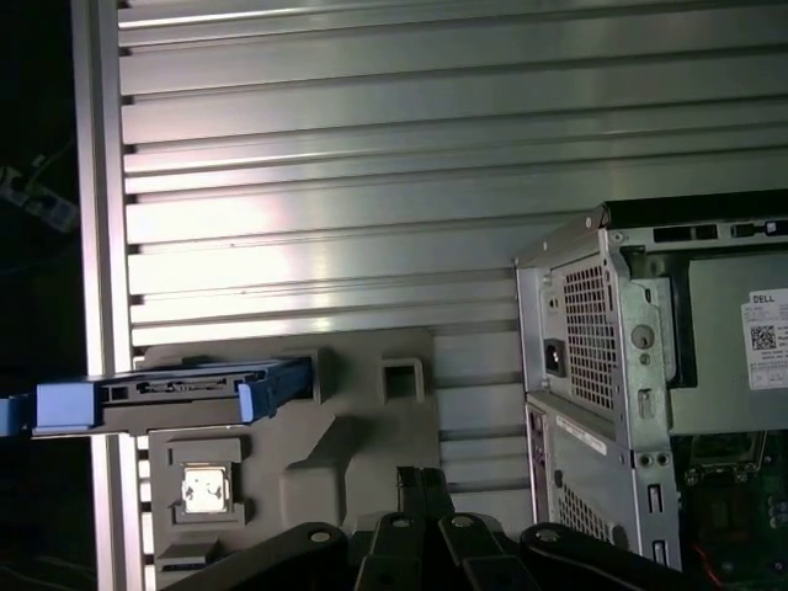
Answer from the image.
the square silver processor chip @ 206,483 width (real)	3 cm
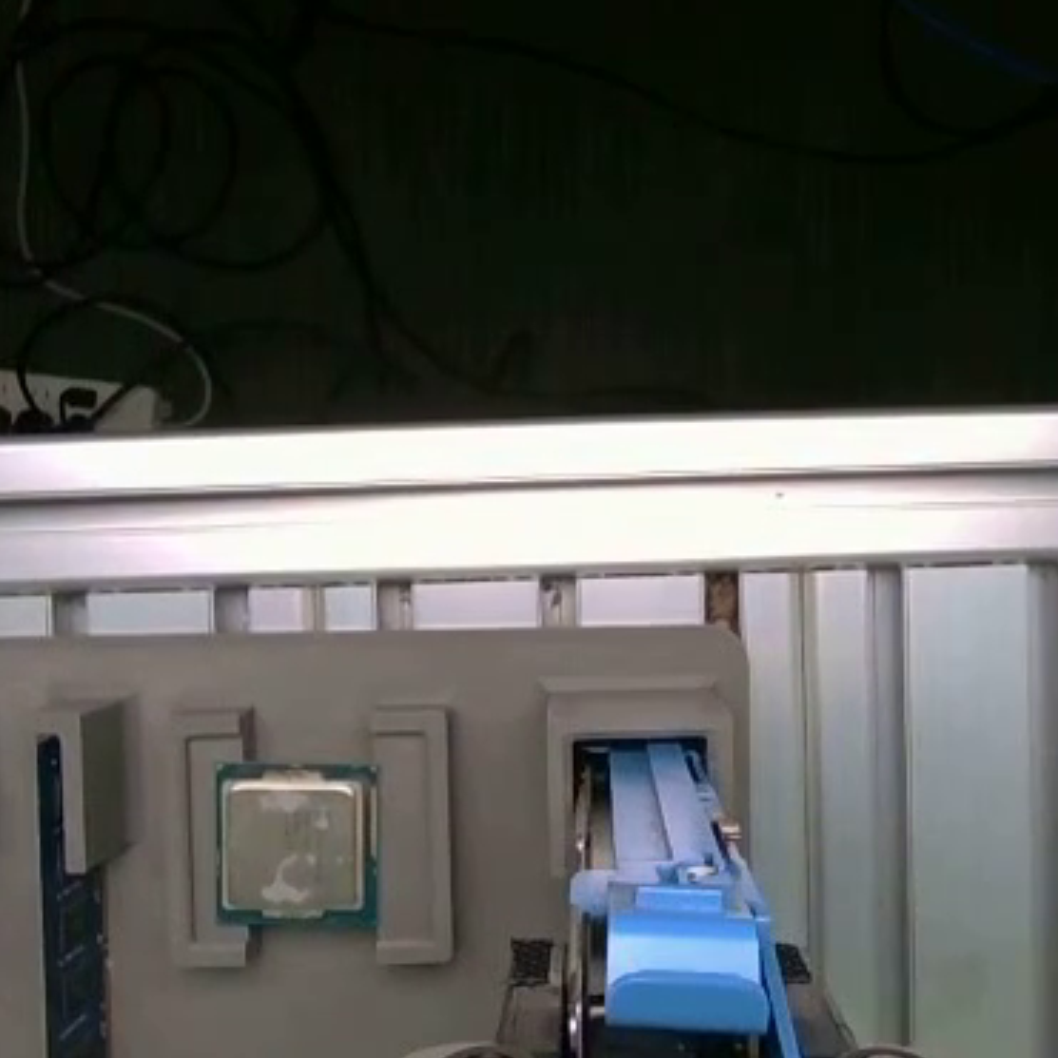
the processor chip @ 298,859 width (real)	3 cm
